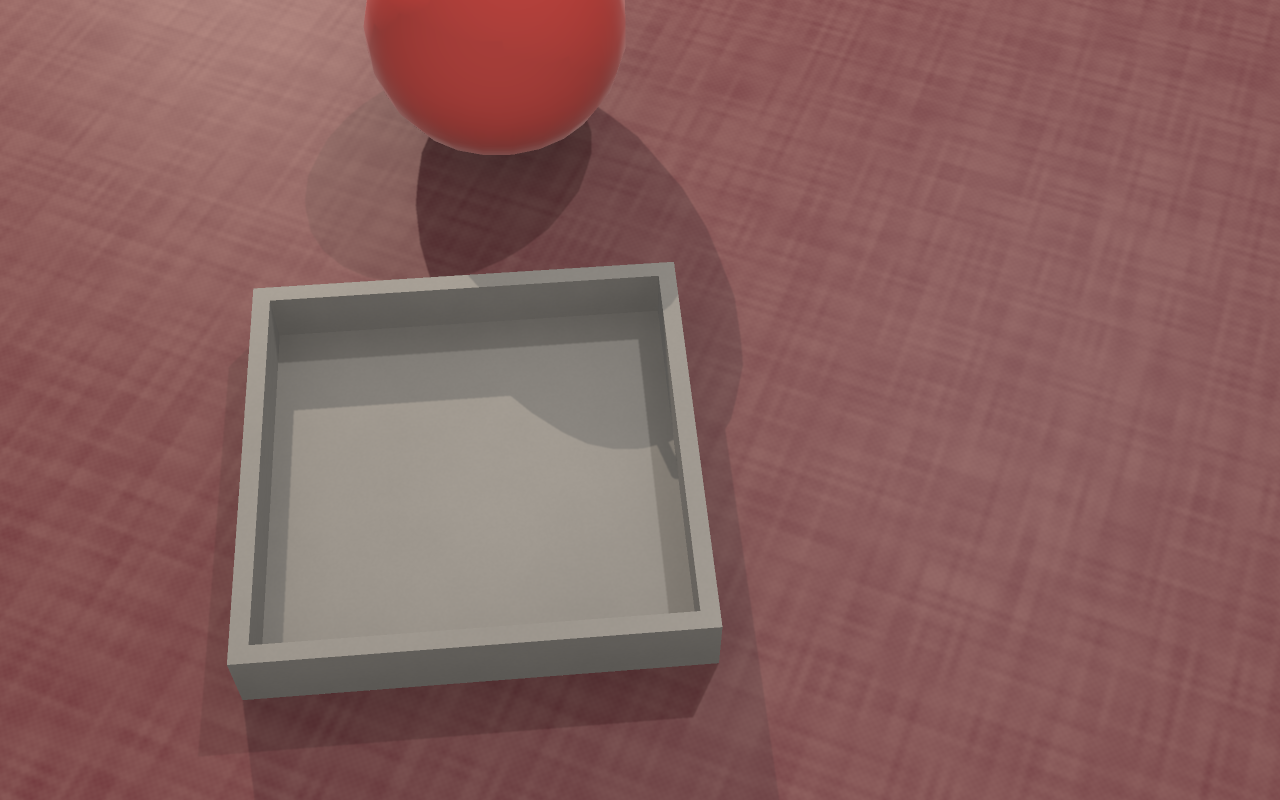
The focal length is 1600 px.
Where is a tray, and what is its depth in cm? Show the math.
Position in the image: (469, 484)
Endpoints: (239, 495), (699, 459)
Size in the image = √((699 − 239)² + (495 − 459)²) = 461 px
True size ≈ 10.2 cm
Depth = focal length × true size ÷ size in the image = 1600 × 10.2 ÷ 461 = 35.4 cm
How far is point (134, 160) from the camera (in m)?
0.435
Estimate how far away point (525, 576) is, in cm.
35.6
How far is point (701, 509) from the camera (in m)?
0.350
